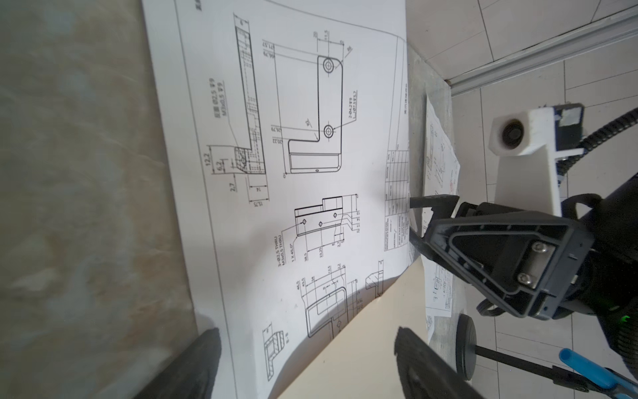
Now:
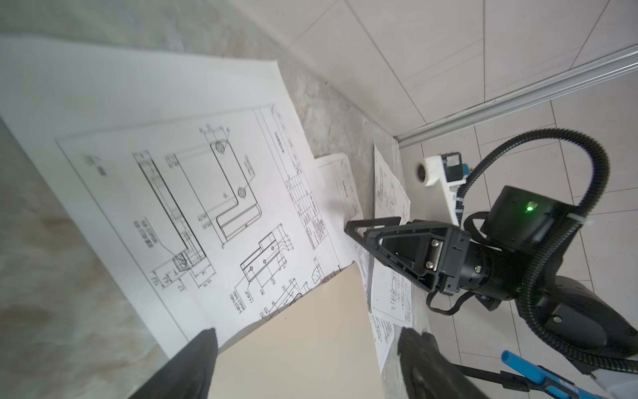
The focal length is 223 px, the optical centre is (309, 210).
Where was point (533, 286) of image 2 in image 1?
moved
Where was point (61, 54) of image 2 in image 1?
out of view
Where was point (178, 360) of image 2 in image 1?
on the gripper
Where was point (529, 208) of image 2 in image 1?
moved
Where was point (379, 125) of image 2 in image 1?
[432, 65]
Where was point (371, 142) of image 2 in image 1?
[423, 90]
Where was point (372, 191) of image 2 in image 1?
[422, 158]
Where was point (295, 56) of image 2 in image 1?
out of view
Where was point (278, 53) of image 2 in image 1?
out of view
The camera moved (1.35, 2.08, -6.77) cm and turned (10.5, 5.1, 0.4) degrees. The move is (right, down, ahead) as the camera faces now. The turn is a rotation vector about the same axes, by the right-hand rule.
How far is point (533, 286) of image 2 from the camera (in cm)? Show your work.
Match in image 1: it moved, so can't triangulate
Depth ≈ 21.8 cm
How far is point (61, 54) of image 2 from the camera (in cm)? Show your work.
Match in image 1: out of view, so can't triangulate
Depth ≈ 10.4 cm
